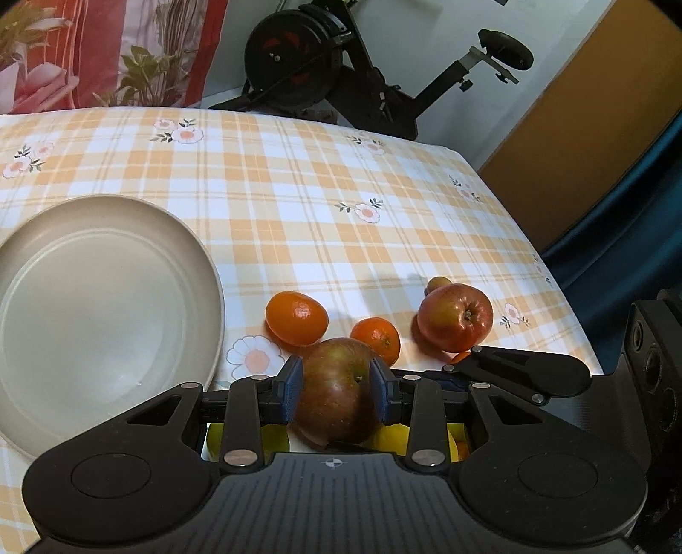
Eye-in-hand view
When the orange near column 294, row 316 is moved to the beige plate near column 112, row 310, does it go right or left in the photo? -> Left.
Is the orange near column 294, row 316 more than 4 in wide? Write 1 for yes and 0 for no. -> 0
